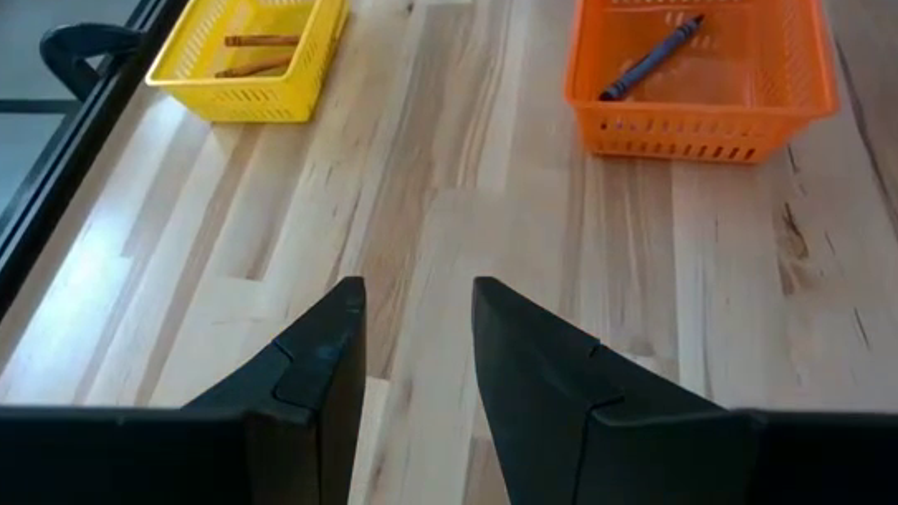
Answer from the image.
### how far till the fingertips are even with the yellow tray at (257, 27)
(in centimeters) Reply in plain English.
The along-axis distance from the fingertips to the yellow tray at (257, 27) works out to 37.9 cm.

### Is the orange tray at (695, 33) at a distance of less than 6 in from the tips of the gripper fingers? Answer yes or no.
No

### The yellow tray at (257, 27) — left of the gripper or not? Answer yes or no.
Yes

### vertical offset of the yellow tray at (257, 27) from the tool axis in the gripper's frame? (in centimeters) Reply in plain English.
The TCP, moving up or down in the gripper's own frame to center on the yellow tray at (257, 27), needs to go 4.7 cm up.

